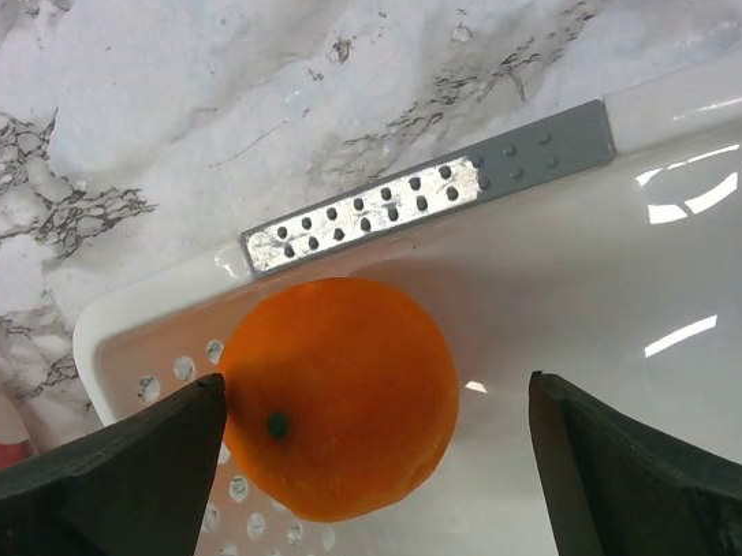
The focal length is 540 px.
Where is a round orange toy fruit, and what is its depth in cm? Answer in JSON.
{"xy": [338, 369], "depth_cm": 13.9}
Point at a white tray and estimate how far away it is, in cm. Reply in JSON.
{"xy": [663, 276], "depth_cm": 17.1}
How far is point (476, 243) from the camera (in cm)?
18.5
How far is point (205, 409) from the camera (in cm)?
12.6
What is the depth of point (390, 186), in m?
0.106
